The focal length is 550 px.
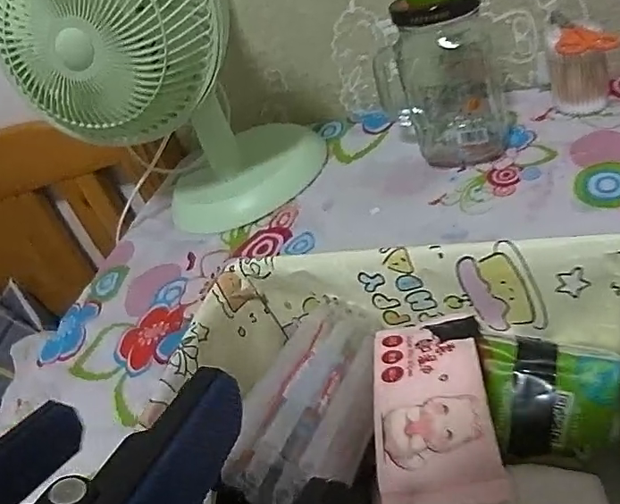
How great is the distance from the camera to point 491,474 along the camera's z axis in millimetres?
153

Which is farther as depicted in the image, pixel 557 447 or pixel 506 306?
pixel 506 306

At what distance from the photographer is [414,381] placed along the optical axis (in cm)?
19.4

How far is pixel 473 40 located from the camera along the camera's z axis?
1.252ft

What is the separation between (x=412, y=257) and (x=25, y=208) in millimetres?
814

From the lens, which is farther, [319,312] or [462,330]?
[319,312]

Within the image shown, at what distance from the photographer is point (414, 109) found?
1.402 ft

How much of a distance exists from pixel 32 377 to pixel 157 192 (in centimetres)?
26.9

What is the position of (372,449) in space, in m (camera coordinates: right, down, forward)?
(0.020, 0.073, 0.194)

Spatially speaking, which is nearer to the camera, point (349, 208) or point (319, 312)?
point (319, 312)

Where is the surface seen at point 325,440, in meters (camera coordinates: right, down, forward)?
(0.003, 0.065, 0.185)

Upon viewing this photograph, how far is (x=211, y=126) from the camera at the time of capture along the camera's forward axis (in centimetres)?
51.8

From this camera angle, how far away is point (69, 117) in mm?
423

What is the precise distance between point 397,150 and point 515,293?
31.2 cm

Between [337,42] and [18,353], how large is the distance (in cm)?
60.1

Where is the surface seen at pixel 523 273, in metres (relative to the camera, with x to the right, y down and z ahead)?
(0.084, 0.009, 0.207)

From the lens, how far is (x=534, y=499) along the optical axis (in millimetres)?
167

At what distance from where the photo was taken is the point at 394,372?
7.96 inches

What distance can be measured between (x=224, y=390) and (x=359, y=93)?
1.697 ft

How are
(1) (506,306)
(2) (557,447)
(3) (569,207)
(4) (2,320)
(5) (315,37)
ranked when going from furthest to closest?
1. (4) (2,320)
2. (5) (315,37)
3. (3) (569,207)
4. (1) (506,306)
5. (2) (557,447)

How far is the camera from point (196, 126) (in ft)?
1.70

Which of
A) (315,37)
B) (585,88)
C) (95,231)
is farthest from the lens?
(95,231)

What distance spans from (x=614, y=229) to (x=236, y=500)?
284mm
